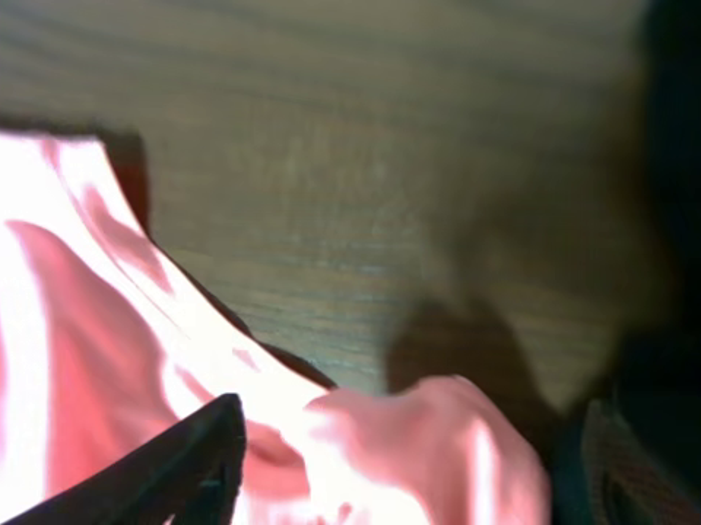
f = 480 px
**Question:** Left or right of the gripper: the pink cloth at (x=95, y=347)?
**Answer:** left

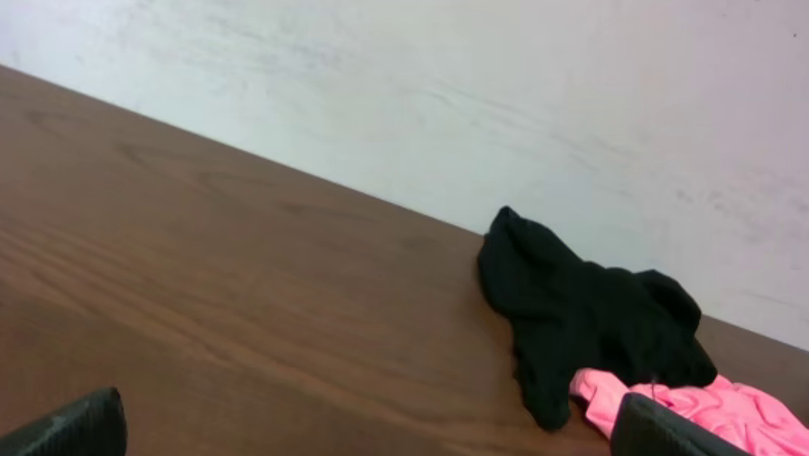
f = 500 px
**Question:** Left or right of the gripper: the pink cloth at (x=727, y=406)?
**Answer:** right

